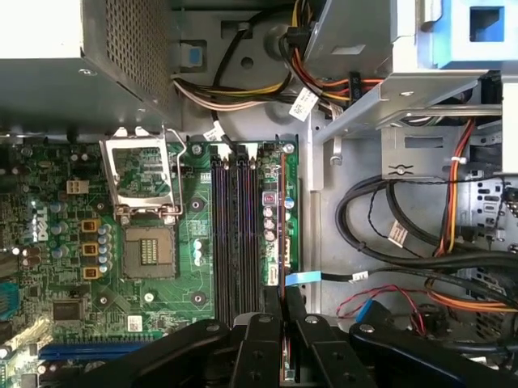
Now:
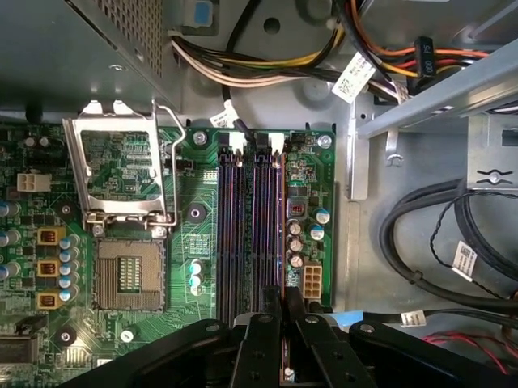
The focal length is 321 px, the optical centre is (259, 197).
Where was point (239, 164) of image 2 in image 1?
[226, 167]
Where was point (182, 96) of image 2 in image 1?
[182, 118]
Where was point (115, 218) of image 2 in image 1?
[137, 211]
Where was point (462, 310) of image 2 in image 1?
[395, 268]
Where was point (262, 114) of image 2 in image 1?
[242, 129]
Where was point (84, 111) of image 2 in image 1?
[115, 134]
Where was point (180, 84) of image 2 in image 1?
[180, 109]
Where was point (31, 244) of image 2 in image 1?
[76, 232]
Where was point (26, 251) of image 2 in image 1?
[72, 238]
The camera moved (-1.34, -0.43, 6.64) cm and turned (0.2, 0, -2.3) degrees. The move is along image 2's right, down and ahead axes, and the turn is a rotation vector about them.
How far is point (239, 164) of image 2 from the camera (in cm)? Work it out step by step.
Match in image 1: (226, 167)
Lens distortion: small
Corrected for the turn = (226, 167) rotated by (-0.2, 0, 2.3) degrees = (227, 167)
Shift in x = 227 − 239 = -12 px
Pixels from centre = 227 − 259 = -32 px
Depth = (focal length × move right − pixels from centre × move ahead) ÷ shift = (321 × (-1.34) − (-32) × 6.64) ÷ (-12) = (-430.14 − (-212.48)) ÷ (-12) = -217.66 ÷ (-12) = 18.1 cm
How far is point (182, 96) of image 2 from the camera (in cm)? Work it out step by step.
Match in image 1: (182, 118)
Lens distortion: small
Corrected for the turn = (182, 118) rotated by (-0.2, 0, 2.3) degrees = (185, 116)
Shift in y = 116 − 96 = 20 px
Pixels from centre = 116 − 197 = -81 px
Depth = (focal length × move down − pixels from centre × move ahead) ÷ shift = (321 × (-0.43) − (-81) × 6.64) ÷ 20 = (-138.03 − (-537.84)) ÷ 20 = 399.81 ÷ 20 = 20.0 cm
